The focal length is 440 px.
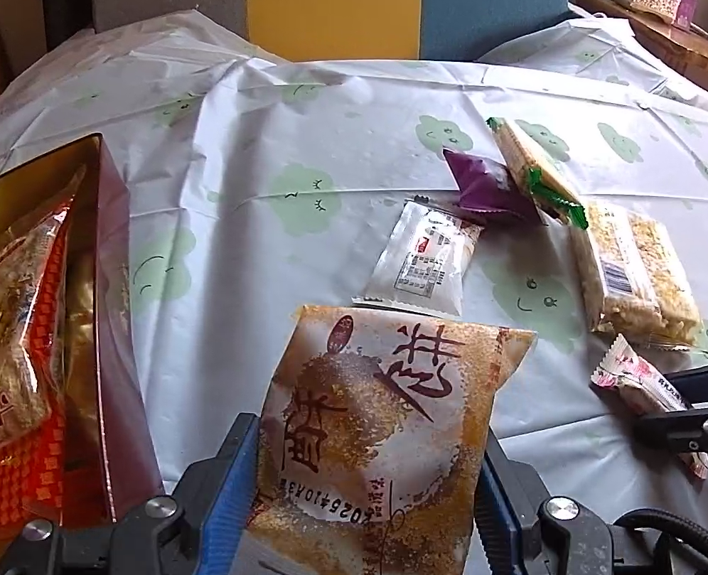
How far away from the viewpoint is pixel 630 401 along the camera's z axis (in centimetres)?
17.4

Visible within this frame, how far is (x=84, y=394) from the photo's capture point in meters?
0.176

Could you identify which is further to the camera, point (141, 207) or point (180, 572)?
point (141, 207)

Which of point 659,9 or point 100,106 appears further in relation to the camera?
point 659,9

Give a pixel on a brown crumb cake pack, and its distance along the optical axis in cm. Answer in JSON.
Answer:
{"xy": [384, 450], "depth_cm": 9.7}

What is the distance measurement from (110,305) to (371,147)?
214 millimetres

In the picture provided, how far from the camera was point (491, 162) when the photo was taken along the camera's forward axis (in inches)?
9.99

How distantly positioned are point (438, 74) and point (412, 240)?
0.889 feet

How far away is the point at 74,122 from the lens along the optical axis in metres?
0.368

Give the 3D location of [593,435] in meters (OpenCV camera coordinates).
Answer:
(0.108, 0.065, 0.167)

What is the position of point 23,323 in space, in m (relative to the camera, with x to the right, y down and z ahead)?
(-0.156, 0.015, 0.163)

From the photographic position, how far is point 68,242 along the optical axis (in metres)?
0.213

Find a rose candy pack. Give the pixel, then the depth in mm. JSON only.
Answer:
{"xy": [637, 387], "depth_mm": 170}

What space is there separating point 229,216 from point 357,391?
18.6 centimetres

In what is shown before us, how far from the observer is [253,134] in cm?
31.7

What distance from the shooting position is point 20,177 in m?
0.231

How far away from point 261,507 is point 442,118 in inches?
13.02

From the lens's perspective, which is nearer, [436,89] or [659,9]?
[436,89]

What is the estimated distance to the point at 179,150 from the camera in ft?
0.998

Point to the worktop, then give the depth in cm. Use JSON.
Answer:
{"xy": [249, 251], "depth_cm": 23.6}
